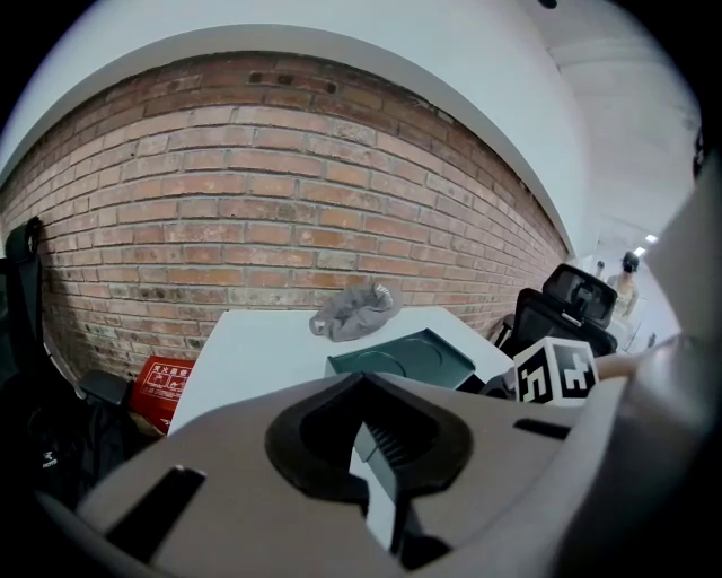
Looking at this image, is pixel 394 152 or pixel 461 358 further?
pixel 394 152

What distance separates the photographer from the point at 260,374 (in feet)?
0.890

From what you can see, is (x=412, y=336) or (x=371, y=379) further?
(x=412, y=336)

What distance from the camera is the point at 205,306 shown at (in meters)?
0.396

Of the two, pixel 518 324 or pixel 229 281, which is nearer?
pixel 229 281

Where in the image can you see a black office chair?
(575,299)

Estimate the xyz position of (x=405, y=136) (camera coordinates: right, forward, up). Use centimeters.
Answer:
(12.9, 38.6, 44.2)

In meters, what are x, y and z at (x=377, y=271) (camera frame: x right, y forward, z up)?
(0.053, 0.535, 0.056)

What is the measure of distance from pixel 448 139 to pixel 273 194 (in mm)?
574

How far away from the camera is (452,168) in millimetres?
472

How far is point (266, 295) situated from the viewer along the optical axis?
1.472 ft

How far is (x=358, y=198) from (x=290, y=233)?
0.660ft

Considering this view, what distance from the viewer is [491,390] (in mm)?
195

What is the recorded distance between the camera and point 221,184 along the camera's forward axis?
30.1 centimetres

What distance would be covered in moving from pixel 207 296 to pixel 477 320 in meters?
1.256

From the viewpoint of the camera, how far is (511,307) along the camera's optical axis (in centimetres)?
105.3

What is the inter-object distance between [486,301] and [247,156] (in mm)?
1209

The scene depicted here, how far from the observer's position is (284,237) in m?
0.406
